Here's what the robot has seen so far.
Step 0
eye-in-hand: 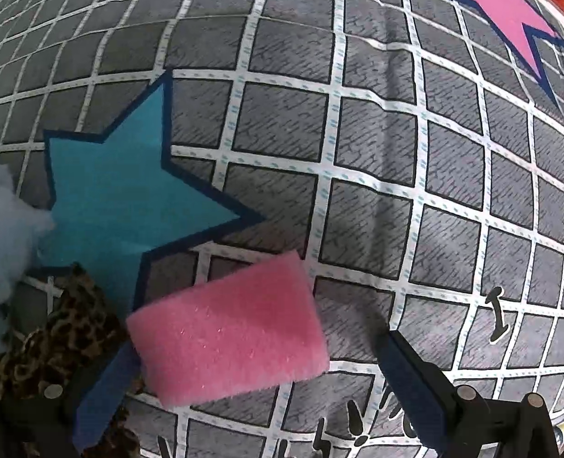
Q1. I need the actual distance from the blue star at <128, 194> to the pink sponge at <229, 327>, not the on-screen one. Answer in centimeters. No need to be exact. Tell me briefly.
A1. ~7 cm

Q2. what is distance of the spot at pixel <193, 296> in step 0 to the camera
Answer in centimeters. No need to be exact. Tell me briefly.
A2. 9 cm, roughly.

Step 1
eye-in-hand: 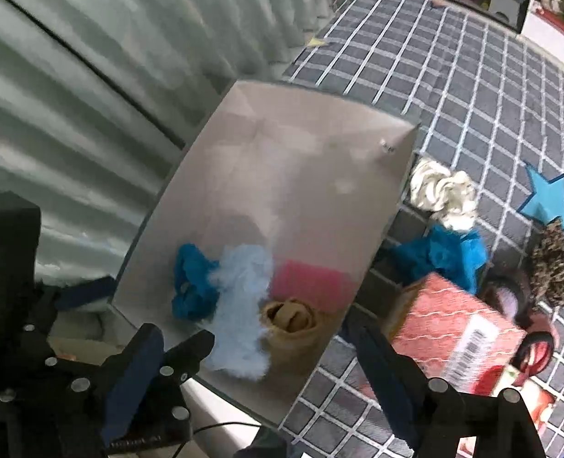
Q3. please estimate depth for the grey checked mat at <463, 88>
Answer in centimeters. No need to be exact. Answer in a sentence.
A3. The depth is 31 cm.

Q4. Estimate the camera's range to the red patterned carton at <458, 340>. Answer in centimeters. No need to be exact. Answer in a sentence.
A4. It's roughly 12 cm from the lens.

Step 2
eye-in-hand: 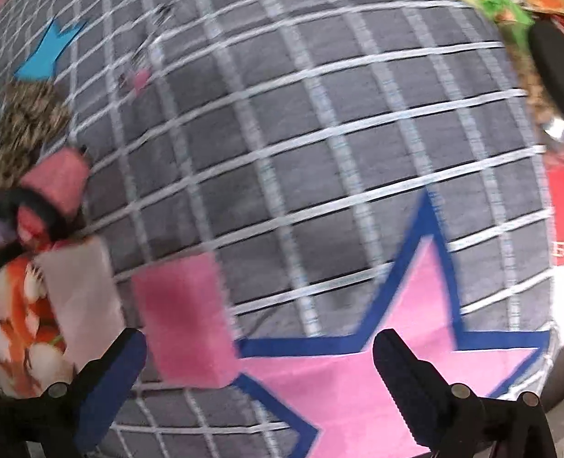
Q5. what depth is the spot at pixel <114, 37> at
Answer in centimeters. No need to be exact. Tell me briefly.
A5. Depth: 17 cm.

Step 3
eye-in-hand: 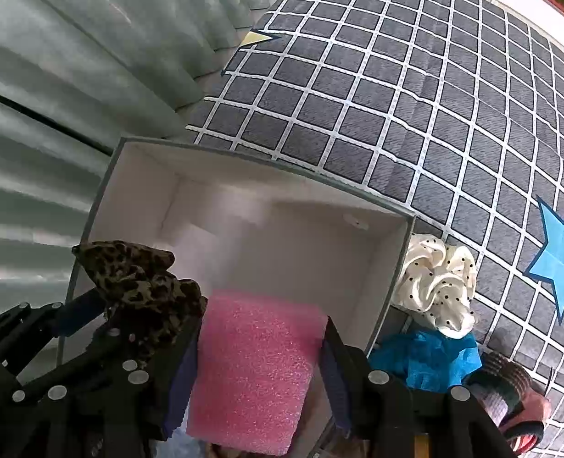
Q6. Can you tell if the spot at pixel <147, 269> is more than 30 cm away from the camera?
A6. no

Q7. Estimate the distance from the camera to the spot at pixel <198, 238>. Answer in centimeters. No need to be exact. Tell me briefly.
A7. Depth: 25 cm.

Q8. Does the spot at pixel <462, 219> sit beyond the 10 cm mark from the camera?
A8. yes

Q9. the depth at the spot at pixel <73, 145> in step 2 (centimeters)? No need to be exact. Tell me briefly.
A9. About 17 cm.

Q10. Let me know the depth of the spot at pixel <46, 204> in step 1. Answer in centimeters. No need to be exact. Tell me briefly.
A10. 57 cm from the camera.

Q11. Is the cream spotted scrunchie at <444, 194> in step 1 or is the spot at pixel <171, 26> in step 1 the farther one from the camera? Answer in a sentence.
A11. The spot at pixel <171, 26> in step 1 is deeper.

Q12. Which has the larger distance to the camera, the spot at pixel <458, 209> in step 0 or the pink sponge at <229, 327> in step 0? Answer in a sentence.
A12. That's the spot at pixel <458, 209> in step 0.

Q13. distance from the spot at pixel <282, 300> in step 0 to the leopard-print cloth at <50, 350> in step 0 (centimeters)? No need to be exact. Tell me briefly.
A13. About 9 cm, straight-line.

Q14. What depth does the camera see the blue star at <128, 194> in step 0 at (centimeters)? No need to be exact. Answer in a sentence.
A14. It's roughly 11 cm from the lens.

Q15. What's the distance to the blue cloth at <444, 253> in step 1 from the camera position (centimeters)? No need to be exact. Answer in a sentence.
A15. The camera is 23 cm from the blue cloth at <444, 253> in step 1.

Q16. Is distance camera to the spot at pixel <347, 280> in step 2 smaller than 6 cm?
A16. no

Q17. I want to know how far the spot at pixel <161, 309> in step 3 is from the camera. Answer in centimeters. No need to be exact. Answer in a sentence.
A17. Its depth is about 14 cm.

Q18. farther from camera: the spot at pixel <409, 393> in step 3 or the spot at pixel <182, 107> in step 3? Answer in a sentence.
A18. The more distant is the spot at pixel <182, 107> in step 3.

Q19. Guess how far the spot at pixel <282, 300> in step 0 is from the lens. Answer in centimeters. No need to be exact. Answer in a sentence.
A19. I'd say 9 cm.

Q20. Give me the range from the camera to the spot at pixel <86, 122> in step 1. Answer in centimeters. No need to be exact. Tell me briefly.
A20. Maybe 58 cm.

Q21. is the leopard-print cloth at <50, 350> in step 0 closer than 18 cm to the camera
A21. yes

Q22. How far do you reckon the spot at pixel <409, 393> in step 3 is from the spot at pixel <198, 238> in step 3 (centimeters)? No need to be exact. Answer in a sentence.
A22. I get 22 cm.

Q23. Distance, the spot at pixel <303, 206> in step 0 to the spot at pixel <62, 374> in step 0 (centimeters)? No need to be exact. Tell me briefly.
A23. Approximately 12 cm.

